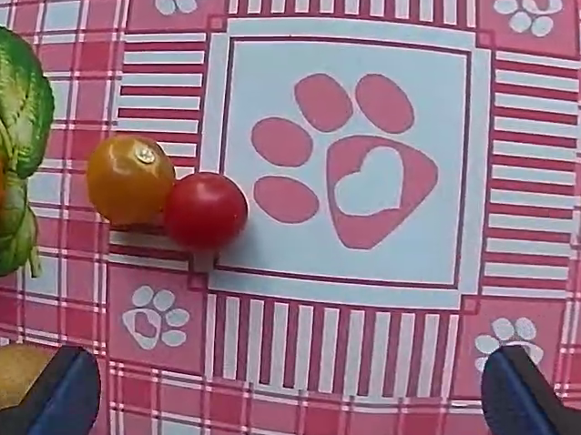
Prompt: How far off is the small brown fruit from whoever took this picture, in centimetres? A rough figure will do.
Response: About 14 cm.

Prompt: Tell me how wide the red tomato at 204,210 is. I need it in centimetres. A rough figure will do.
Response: About 2 cm.

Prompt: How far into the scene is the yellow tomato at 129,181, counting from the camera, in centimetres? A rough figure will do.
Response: About 13 cm.

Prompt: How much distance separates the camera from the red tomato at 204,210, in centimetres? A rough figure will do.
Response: About 13 cm.

